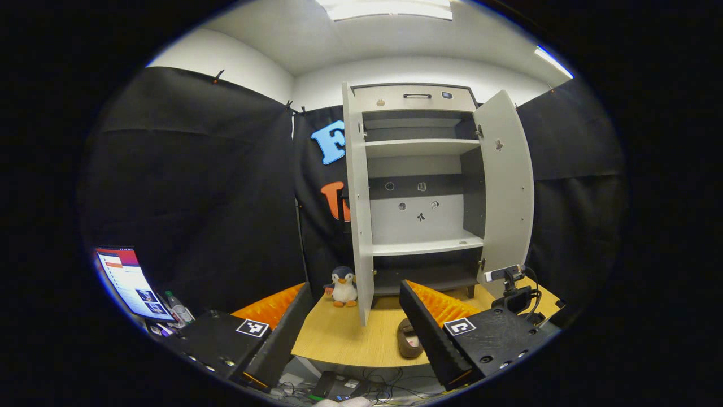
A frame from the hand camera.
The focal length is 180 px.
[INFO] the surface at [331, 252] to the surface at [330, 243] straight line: 7.5 centimetres
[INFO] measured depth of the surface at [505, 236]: 42.6 centimetres
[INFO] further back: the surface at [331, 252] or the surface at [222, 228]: The surface at [331, 252]
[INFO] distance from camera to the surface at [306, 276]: 115.9 centimetres
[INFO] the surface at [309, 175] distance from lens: 112.7 centimetres
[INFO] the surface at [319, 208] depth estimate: 114.1 centimetres
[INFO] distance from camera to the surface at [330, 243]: 115.8 centimetres
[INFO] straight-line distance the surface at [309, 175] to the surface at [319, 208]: 25.2 centimetres
